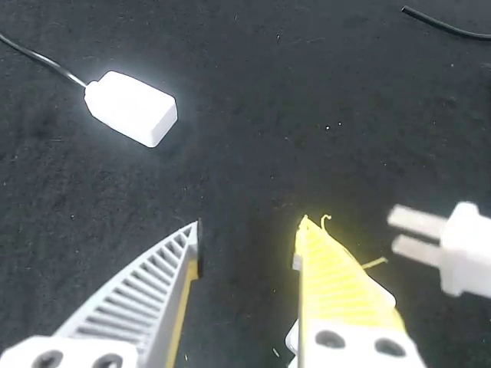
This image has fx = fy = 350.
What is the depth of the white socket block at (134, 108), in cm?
21.1
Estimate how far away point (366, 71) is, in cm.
25.9
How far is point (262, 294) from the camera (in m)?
0.179
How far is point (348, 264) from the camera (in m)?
0.092
